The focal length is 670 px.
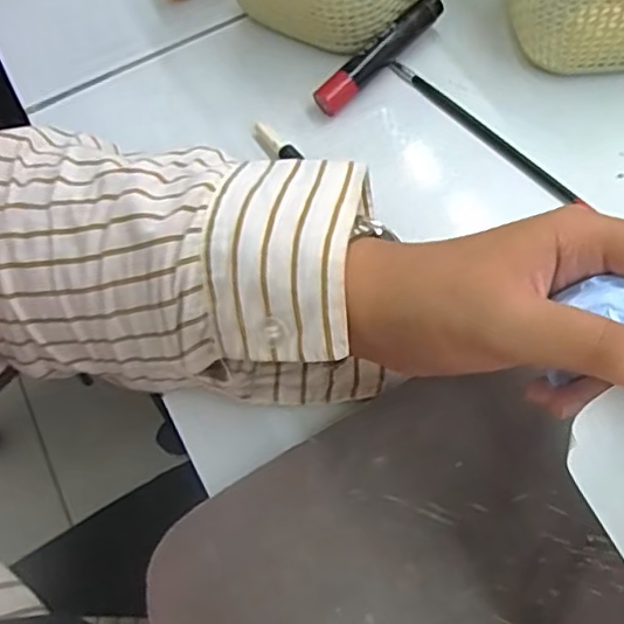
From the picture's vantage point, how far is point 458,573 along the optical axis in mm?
249

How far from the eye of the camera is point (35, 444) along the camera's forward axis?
1199 millimetres

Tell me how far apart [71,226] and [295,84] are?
16.2 cm

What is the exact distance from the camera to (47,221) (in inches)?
11.11

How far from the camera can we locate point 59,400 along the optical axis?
1196mm

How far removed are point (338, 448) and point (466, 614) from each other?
0.265ft

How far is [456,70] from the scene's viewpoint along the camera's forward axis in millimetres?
365

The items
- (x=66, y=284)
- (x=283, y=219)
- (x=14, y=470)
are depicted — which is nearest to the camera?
(x=283, y=219)

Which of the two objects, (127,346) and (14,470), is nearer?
(127,346)

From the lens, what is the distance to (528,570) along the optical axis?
24.3 centimetres

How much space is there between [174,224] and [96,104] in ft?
0.599

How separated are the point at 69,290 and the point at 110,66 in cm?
19.1

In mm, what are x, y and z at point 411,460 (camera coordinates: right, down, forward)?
(43, 62, 272)

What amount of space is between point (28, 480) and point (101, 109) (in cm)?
93.5

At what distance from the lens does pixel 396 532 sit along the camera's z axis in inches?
10.26

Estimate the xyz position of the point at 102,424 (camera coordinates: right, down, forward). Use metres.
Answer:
(-0.335, 0.190, 1.204)

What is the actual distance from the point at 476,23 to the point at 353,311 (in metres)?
0.231

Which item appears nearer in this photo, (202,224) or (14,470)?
(202,224)

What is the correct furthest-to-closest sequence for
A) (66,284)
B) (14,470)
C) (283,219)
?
(14,470), (66,284), (283,219)

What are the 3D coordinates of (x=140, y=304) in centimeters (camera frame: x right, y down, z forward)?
(-6.2, -0.3, 27.2)

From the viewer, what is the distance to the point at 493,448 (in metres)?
0.266

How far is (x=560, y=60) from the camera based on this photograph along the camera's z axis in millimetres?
335
